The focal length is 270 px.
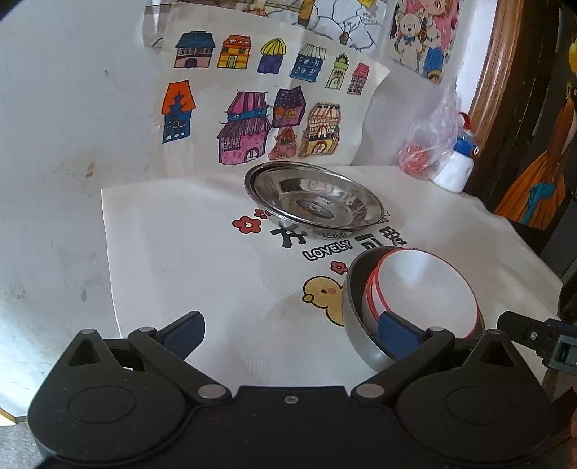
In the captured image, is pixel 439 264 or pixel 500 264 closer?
pixel 439 264

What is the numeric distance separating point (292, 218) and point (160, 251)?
0.129 meters

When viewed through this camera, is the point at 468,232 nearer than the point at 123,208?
No

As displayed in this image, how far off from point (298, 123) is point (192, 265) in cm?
28.4

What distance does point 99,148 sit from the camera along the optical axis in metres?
0.248

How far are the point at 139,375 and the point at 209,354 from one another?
119 mm

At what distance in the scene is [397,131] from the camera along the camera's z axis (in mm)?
539

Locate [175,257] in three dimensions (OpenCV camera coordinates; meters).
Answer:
(-0.105, 0.007, 0.230)

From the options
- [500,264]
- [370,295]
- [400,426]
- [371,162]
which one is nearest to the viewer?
[400,426]

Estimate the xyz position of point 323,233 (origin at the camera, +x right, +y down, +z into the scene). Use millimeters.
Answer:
(34, -17, 282)

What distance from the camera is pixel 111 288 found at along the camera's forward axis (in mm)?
188

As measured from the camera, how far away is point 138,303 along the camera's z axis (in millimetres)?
185

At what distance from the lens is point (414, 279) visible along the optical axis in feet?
0.614

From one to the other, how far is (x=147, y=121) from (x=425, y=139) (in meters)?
0.542

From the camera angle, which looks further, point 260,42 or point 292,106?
point 292,106

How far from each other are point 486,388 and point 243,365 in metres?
0.153

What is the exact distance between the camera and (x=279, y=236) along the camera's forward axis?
28.6 centimetres

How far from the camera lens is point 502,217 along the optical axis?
1.711ft

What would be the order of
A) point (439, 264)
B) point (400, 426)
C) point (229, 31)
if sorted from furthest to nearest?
point (229, 31) > point (439, 264) > point (400, 426)

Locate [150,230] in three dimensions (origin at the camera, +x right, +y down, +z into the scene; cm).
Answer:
(-14.2, -1.9, 24.9)

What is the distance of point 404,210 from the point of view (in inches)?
16.31

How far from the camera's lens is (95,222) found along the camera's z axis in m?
0.300

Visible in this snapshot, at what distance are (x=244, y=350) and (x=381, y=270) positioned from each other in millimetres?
112
